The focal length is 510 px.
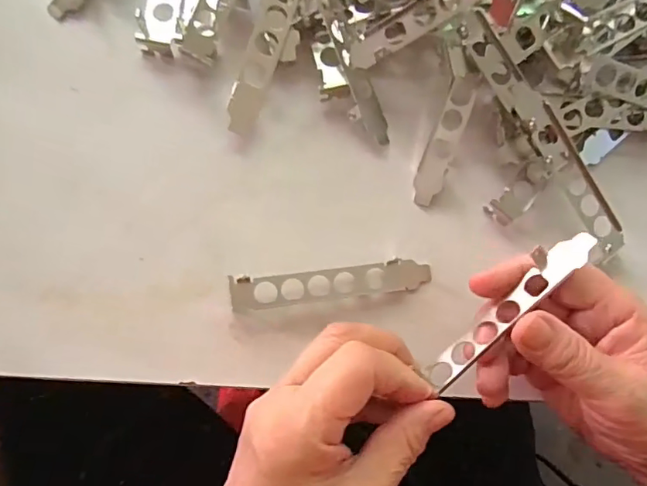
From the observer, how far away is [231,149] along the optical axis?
1.037ft

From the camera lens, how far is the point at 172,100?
324 millimetres

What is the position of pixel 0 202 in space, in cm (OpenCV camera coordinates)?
(-18.0, -2.1, 31.0)

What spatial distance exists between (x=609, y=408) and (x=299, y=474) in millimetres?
148

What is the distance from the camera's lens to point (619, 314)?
0.241m

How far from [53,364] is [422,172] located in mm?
240

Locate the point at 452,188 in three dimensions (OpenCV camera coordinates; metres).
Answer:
(0.081, -0.033, 0.314)

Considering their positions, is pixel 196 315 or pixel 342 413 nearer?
pixel 342 413

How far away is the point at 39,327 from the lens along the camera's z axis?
0.974 feet

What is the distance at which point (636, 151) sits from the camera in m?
0.324

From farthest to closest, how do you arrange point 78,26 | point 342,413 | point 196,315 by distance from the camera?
point 78,26
point 196,315
point 342,413

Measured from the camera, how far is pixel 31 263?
0.303 metres

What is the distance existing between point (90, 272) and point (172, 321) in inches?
2.10

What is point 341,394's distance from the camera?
21.0 cm

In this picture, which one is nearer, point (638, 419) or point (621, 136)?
point (638, 419)

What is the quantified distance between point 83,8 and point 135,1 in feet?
0.099

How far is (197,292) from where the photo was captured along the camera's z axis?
303 mm

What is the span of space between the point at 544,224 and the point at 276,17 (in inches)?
7.93

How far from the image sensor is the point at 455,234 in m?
0.313

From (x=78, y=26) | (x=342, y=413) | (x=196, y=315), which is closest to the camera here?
(x=342, y=413)

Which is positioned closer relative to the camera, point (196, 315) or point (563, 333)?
point (563, 333)

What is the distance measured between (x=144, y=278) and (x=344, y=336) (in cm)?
13.3

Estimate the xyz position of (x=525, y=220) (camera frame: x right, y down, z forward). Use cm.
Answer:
(12.8, -1.4, 31.1)
